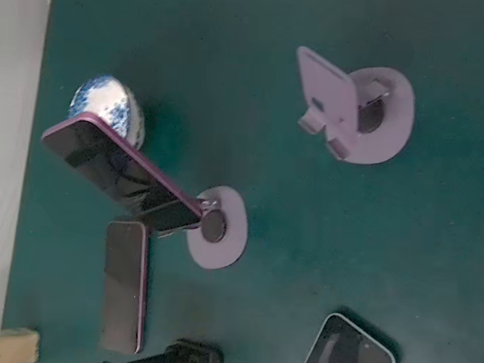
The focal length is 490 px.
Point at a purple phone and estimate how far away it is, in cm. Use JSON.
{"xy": [82, 140], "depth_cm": 39.7}
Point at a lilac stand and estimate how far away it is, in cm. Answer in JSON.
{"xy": [377, 116], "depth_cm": 44.2}
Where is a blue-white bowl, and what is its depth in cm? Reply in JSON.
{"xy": [102, 98], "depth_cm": 60.2}
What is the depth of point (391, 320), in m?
0.421
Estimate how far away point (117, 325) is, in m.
0.600
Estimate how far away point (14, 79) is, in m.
0.748
